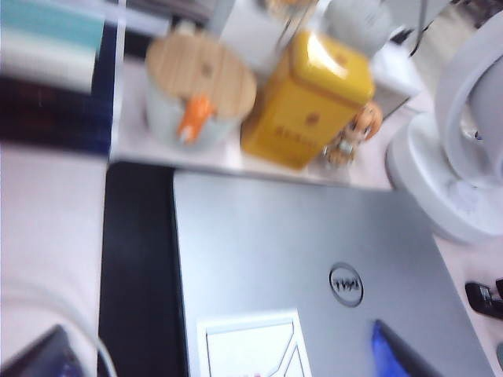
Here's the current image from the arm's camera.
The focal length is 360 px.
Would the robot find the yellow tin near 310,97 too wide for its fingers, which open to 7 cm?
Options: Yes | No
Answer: Yes
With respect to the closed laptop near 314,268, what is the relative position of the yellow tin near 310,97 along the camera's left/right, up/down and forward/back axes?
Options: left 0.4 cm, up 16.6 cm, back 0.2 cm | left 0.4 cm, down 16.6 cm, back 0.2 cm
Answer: left 0.4 cm, up 16.6 cm, back 0.2 cm
